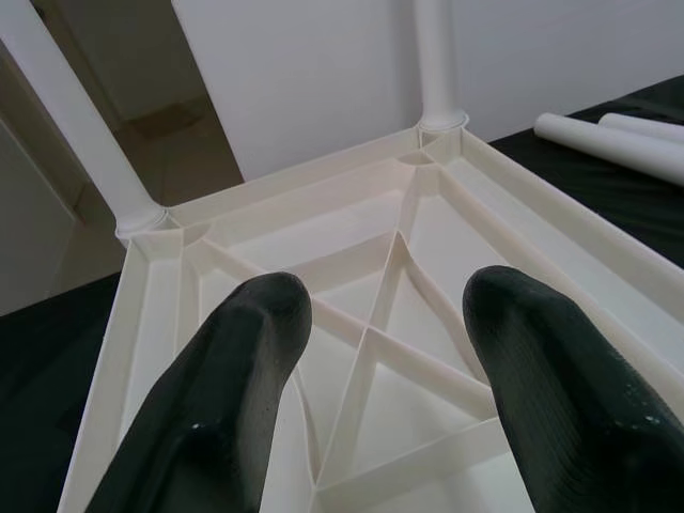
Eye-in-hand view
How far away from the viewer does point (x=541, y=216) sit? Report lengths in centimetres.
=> The depth is 34 cm.
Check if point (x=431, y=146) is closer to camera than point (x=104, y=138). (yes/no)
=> No
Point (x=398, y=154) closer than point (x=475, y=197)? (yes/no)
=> No
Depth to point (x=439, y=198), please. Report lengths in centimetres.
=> Approximately 42 cm.
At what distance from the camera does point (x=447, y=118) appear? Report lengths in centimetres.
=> Roughly 45 cm.
